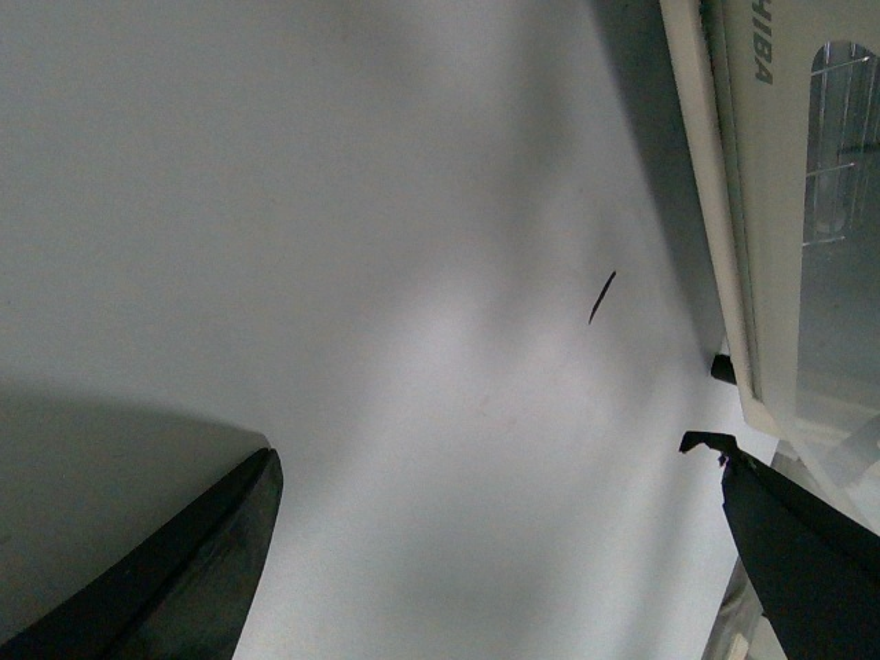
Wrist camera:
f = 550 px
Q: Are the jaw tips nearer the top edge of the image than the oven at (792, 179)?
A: No.
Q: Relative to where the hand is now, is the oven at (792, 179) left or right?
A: Right, I think.
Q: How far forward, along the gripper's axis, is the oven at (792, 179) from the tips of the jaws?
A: 7.3 cm ahead.
